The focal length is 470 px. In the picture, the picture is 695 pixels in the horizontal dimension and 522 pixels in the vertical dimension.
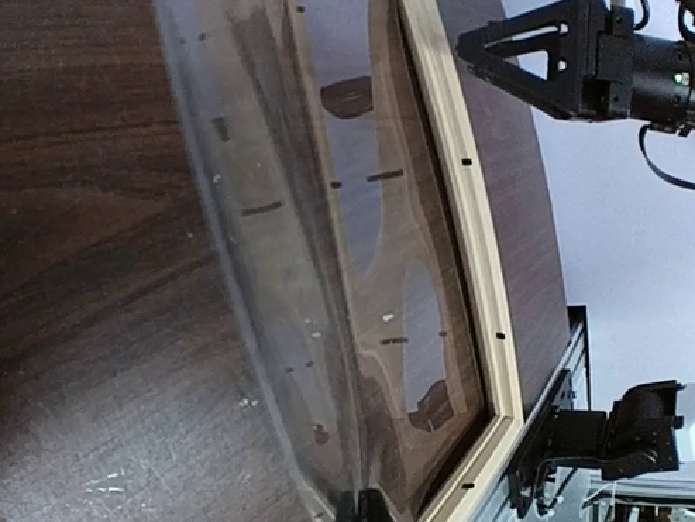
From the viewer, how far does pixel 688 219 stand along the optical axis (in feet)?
1.599

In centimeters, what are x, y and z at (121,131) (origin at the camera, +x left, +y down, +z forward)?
(7.9, -4.5, 15.0)

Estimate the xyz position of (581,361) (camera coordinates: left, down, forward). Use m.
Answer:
(-0.324, 0.139, 0.593)

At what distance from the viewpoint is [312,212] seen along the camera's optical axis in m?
0.221

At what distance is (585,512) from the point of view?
633mm

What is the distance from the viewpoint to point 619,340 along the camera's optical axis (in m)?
0.589

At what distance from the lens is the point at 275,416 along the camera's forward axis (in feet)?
0.634

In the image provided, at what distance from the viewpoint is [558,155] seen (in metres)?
0.562

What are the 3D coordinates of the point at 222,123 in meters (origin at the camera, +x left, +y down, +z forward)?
(0.051, -0.056, 0.184)

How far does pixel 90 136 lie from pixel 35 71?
3.0cm

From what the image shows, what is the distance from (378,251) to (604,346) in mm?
508

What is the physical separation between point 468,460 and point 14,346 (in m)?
0.278

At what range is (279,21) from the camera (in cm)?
21.4

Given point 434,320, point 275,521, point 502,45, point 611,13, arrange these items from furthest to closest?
point 434,320, point 502,45, point 611,13, point 275,521

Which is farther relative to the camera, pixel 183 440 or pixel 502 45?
pixel 502 45

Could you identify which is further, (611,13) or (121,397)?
(611,13)

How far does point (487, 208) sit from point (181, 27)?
0.744 feet

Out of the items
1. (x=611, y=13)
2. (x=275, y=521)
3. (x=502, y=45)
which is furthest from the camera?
(x=502, y=45)

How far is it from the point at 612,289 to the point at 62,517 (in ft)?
2.105

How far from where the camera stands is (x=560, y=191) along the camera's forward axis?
22.63 inches

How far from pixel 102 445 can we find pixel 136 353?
0.111ft

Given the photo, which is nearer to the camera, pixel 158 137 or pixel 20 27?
pixel 20 27

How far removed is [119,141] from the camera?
149 mm
